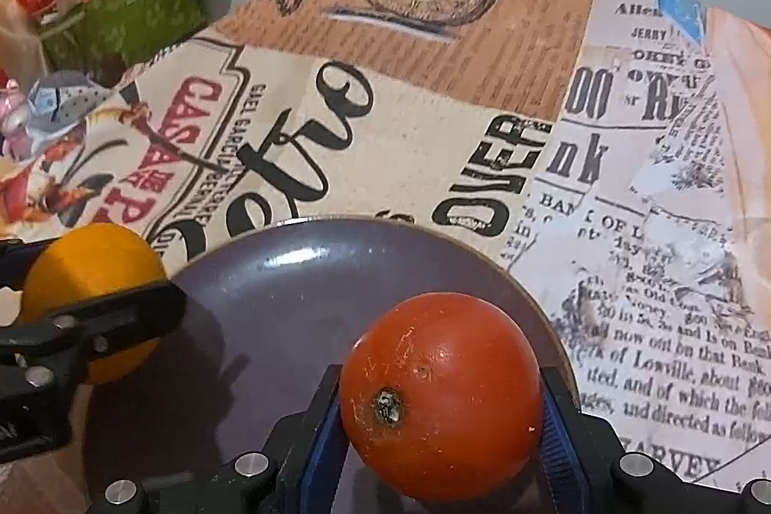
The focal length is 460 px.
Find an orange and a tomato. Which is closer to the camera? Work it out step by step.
Orange: at (91, 261), depth ≈ 12.3 cm
Tomato: at (442, 383), depth ≈ 8.8 cm
Depths: 8.8 < 12.3
Answer: tomato
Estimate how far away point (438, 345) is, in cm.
9.2
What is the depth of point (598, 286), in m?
0.21
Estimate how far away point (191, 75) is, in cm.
31.6
